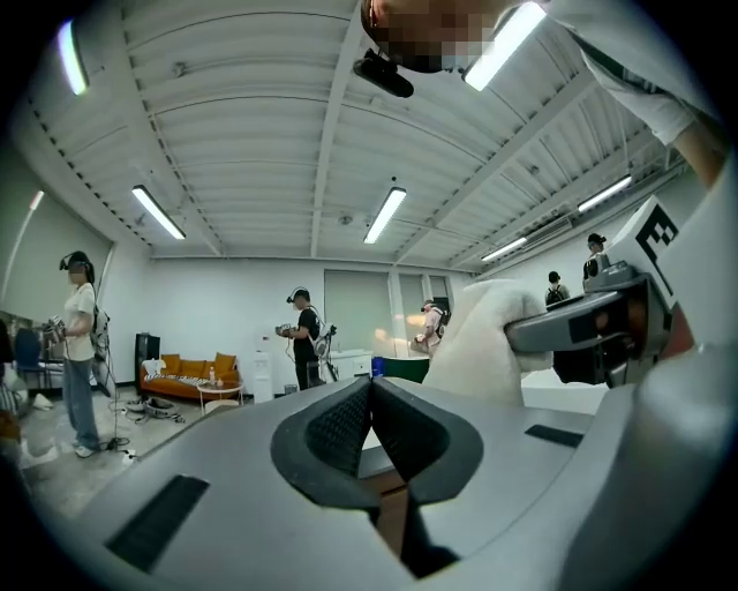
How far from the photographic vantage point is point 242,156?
1366 millimetres

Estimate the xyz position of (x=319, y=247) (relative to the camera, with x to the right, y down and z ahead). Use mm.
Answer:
(-1025, -944, 3496)

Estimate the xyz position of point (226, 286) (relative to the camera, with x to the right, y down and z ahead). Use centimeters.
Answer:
(-286.6, -12.0, 293.6)

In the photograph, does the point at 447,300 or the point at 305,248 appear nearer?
the point at 305,248

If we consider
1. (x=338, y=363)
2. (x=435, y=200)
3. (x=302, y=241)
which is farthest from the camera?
(x=302, y=241)

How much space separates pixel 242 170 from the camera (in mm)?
1536

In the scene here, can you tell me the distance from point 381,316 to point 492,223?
316.2 centimetres

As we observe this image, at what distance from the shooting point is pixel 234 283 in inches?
118.46

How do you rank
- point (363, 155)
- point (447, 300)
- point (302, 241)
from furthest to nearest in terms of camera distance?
1. point (447, 300)
2. point (302, 241)
3. point (363, 155)

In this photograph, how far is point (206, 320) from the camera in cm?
269.0

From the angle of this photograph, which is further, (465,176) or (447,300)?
(447,300)

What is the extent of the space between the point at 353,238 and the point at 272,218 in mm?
1509

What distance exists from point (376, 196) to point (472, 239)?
8.408 feet

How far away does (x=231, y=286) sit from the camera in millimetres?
2970

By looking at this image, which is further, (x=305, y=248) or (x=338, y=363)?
(x=305, y=248)

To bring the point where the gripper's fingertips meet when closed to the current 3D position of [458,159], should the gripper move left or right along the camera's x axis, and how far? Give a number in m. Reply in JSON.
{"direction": "right", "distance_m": 1.094}

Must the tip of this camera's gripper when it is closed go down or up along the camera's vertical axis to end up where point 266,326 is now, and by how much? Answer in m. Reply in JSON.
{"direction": "down", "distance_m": 0.591}

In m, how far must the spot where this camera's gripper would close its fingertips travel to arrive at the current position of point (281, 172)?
2.431

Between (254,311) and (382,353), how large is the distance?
2810 millimetres

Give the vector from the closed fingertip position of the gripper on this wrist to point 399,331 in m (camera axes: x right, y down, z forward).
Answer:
(0.689, 0.845, 3.801)

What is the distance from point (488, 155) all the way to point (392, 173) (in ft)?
4.149

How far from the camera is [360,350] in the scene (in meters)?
3.165

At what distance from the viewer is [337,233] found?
3.119 meters

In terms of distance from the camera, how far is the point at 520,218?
273.1 centimetres

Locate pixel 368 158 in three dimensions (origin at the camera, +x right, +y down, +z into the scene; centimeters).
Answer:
(-0.9, -153.7, 170.8)

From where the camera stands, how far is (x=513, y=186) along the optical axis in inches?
79.26

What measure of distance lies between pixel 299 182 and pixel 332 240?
146.2cm
